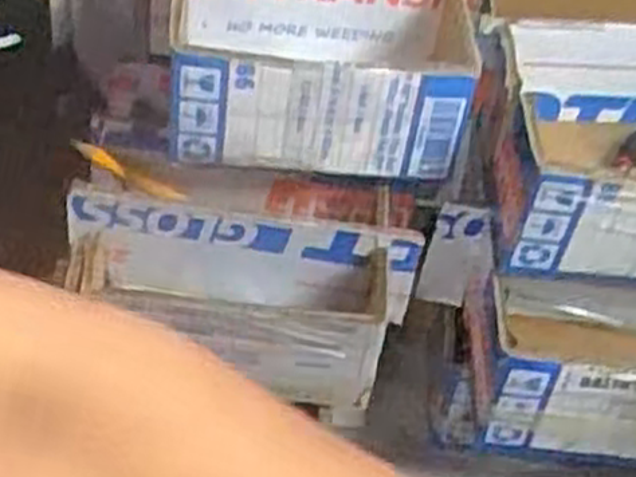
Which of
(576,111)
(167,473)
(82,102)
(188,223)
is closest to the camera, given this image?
(167,473)

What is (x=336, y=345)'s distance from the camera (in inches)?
20.07

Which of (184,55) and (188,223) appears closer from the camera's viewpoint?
(184,55)

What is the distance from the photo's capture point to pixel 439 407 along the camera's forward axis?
614mm

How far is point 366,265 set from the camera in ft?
1.803

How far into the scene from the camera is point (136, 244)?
22.01 inches

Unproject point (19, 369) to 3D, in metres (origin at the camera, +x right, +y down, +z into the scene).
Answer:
(-0.090, 0.039, 0.313)

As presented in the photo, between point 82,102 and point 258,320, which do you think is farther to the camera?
point 82,102

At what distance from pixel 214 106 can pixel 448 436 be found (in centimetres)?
25.1

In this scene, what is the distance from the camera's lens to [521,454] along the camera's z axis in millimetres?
638

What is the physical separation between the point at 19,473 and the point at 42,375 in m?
0.030

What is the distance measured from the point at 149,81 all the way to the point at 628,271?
29.1 centimetres

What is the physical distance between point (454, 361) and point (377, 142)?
0.157 meters

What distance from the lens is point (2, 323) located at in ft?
1.033

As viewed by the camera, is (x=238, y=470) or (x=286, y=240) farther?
(x=286, y=240)

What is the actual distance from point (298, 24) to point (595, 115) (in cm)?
17.8

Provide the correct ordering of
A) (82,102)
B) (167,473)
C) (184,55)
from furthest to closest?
1. (82,102)
2. (184,55)
3. (167,473)

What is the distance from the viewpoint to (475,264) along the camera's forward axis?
588mm

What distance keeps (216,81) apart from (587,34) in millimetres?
203

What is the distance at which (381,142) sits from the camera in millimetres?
537

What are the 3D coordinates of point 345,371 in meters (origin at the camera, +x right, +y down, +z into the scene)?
(0.014, 0.066, 0.523)

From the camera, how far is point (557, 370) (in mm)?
503

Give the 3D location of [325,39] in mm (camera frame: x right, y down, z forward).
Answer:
(4, -115, 600)
